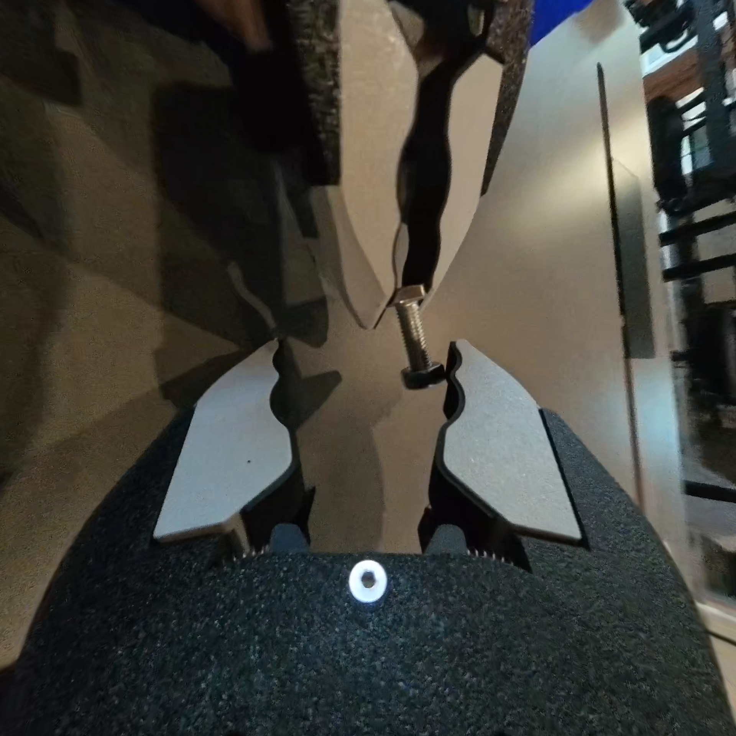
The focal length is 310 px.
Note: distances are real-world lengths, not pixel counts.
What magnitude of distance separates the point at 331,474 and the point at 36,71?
7.46 inches

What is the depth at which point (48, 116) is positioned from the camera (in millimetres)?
107

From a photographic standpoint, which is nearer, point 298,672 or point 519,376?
point 298,672

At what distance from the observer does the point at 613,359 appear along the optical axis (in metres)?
0.352

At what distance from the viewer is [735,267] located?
4.163 ft

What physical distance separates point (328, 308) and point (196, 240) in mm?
65

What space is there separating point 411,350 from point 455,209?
56mm

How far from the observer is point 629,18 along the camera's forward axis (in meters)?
0.474

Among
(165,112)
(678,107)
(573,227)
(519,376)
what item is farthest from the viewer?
(678,107)

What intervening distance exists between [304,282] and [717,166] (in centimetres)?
185.1

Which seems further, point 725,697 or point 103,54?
point 103,54

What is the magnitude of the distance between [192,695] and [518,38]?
180mm

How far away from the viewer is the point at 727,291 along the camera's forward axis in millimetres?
2728

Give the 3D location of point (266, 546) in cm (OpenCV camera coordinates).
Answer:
(-2.3, 4.0, 6.9)

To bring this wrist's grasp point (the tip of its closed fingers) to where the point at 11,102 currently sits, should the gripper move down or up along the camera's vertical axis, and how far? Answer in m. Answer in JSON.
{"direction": "up", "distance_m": 0.078}

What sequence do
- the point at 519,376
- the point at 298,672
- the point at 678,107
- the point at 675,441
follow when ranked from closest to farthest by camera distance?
the point at 298,672
the point at 519,376
the point at 675,441
the point at 678,107

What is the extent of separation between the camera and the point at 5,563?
94 millimetres

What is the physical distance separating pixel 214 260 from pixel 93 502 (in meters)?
0.100

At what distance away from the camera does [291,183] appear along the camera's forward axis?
15.5cm

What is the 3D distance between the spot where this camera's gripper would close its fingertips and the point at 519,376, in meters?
0.164

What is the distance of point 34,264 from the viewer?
10.3cm

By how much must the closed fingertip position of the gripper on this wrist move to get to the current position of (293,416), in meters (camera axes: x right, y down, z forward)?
(-0.035, 0.034, 0.004)

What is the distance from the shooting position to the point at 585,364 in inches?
12.36

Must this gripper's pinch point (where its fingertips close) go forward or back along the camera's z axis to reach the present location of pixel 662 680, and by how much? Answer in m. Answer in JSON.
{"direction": "back", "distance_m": 0.101}

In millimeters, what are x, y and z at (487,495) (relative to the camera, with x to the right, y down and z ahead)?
(25, 27, 65)

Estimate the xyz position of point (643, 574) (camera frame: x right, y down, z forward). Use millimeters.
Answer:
(47, 35, 52)

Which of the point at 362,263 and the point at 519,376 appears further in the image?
the point at 519,376
